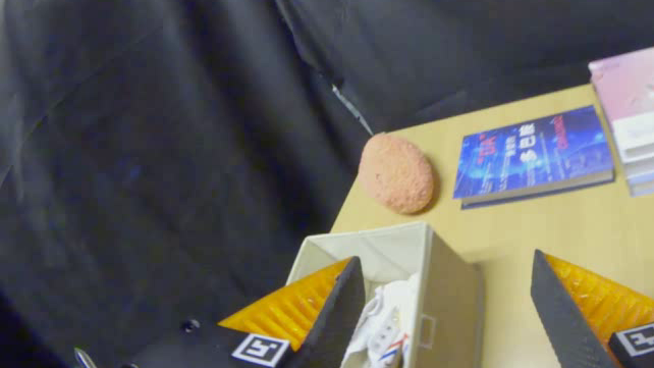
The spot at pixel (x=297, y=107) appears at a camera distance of 0.89 m.
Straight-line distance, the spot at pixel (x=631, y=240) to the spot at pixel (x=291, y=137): 0.82 m.
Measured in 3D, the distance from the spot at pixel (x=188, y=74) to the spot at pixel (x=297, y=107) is 0.32 m.
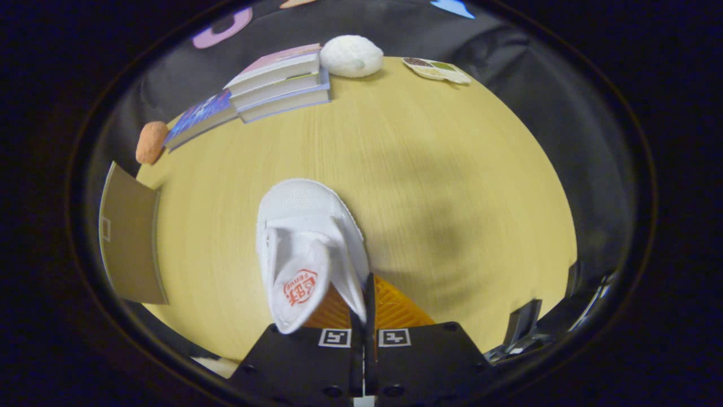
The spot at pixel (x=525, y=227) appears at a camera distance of 0.19 m.
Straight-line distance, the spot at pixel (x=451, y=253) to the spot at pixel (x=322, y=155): 0.20 m.
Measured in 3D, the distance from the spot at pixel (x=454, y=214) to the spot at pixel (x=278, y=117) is 0.32 m.
